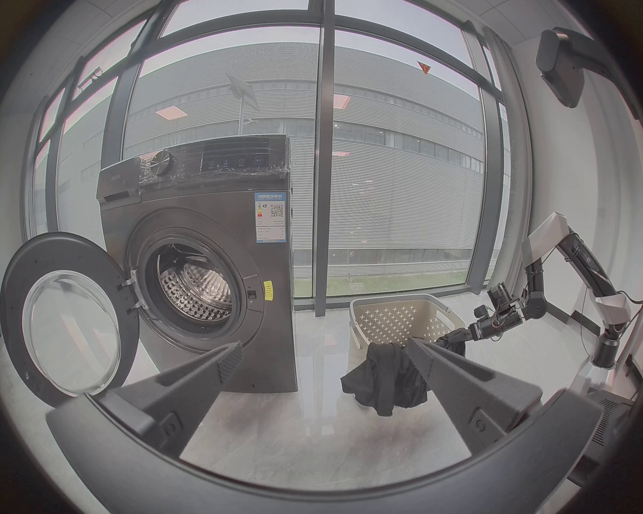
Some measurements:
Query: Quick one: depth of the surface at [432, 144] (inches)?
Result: ~38.7 inches
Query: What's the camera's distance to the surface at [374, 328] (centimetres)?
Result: ~68.4 centimetres
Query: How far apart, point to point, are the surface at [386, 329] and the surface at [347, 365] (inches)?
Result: ~10.0 inches
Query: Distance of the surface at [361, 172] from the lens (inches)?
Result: ~39.4 inches
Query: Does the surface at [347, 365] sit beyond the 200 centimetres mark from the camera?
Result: no
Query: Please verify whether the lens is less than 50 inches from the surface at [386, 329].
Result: yes
